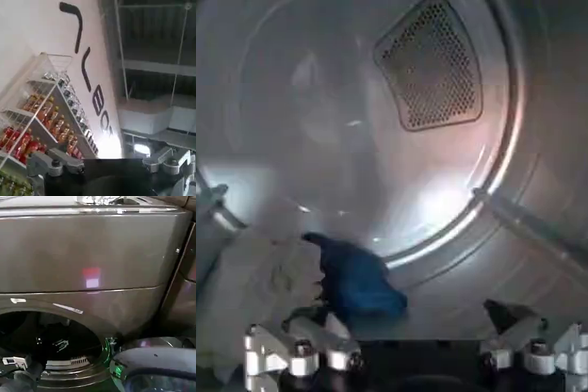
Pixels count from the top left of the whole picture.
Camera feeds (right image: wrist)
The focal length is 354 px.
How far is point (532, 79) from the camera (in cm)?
5.3
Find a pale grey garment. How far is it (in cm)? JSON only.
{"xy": [245, 293], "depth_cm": 4.2}
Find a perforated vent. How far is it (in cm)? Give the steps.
Pixel: (430, 63)
Edges: (389, 85), (474, 50)
Size in pixels = √((474 − 389)² + (85 − 50)²) = 92 px
Physical size ≈ 1.4 cm
Depth = focal length × physical size ÷ size in pixels = 354 × 1.4 ÷ 92 = 5.4 cm
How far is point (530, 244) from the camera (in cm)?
4.8
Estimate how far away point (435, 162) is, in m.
0.060
